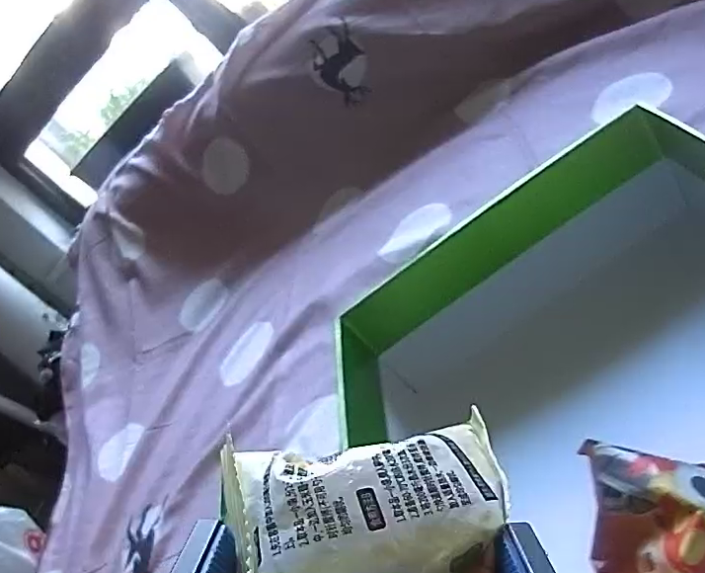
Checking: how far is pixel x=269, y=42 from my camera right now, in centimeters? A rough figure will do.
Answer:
69 cm
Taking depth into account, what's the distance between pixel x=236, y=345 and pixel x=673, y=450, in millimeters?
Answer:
448 mm
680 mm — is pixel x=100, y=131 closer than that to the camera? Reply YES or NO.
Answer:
NO
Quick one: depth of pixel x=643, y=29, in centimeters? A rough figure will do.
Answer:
45 cm
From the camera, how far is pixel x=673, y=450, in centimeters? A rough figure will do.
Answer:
21 cm
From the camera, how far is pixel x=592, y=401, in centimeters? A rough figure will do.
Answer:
26 cm
